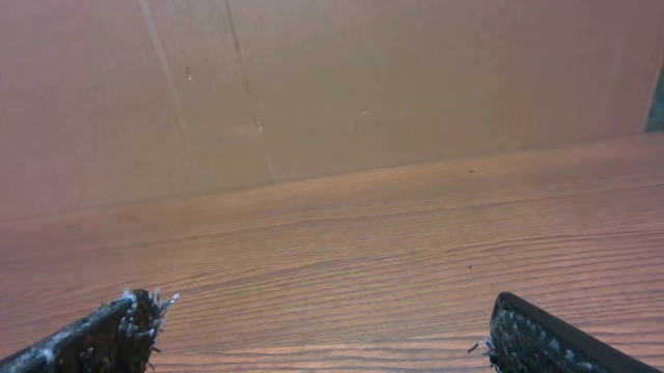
1. Of the spot at pixel (63, 309) and the spot at pixel (479, 130), which lies nearer to the camera?
The spot at pixel (63, 309)
2. Of the spot at pixel (259, 322) and the spot at pixel (379, 160), which lies nearer to the camera?
The spot at pixel (259, 322)
3. Of the spot at pixel (232, 305) and the spot at pixel (238, 195), which lies nearer to the camera?
The spot at pixel (232, 305)
4. Taking depth into account, what's the distance between the spot at pixel (479, 130) and the spot at pixel (238, 195) (cm)?
45.6 cm
5. I want to know how far the spot at pixel (99, 185) is from the camera. In cm, please.
68.8 cm
